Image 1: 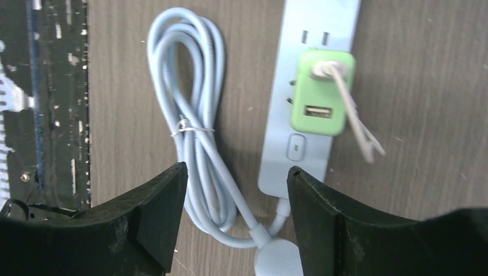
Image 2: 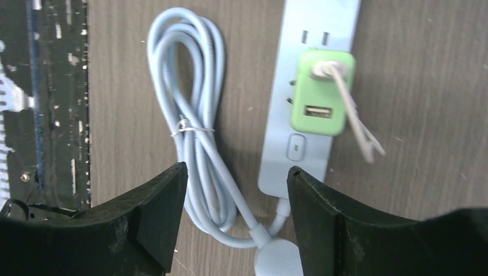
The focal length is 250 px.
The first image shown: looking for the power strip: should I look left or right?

right

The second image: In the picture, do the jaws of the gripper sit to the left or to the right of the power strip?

left

